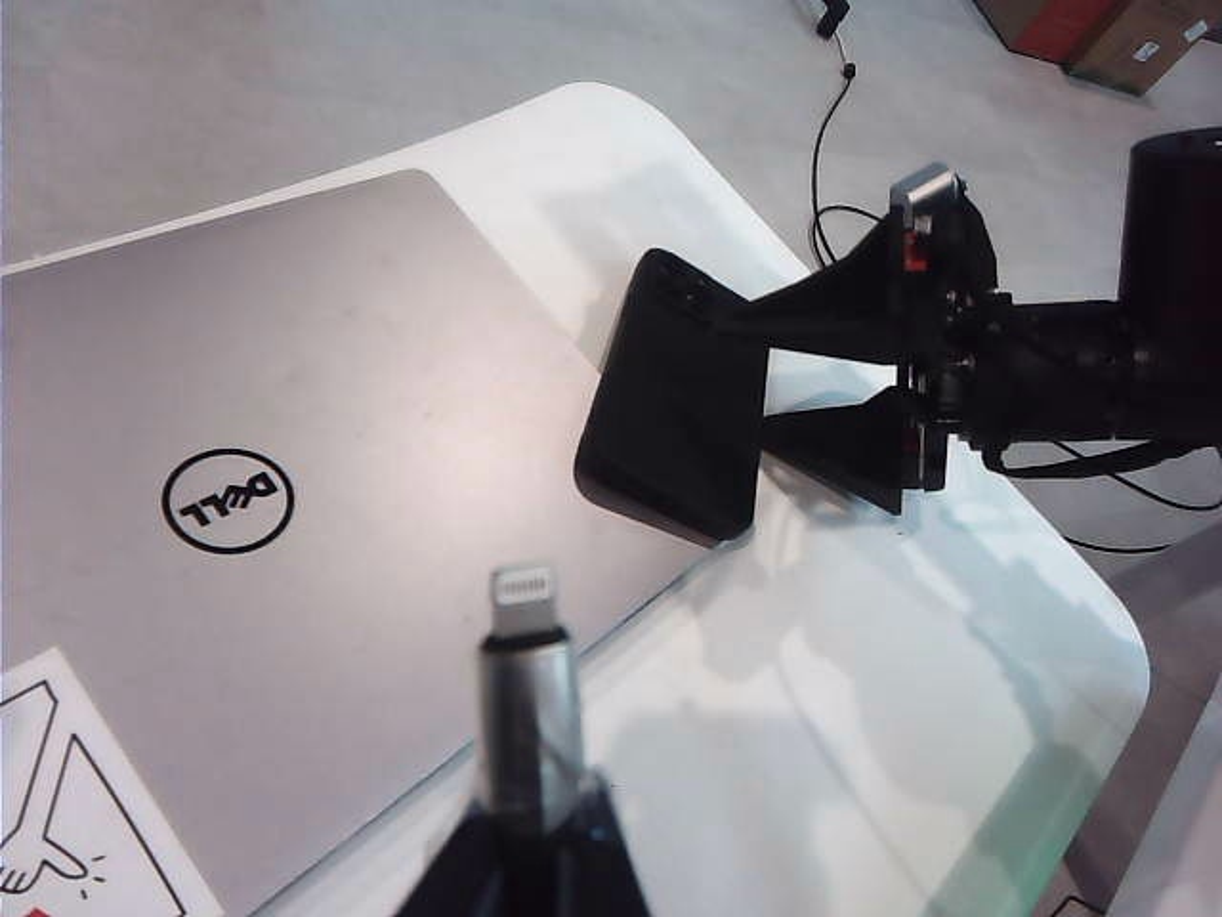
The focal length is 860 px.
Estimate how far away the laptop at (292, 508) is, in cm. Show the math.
Real span ≈ 22.4 cm
Edges: (91, 254), (470, 734)
Apparent span = sqrt((470 - 91)^2 + (734 - 254)^2) = 612 px
Depth = focal length * real span / apparent span = 860 * 22.4 / 612 = 31.5 cm
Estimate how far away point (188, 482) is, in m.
0.292
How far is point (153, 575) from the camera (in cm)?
27.2
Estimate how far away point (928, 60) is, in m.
2.411
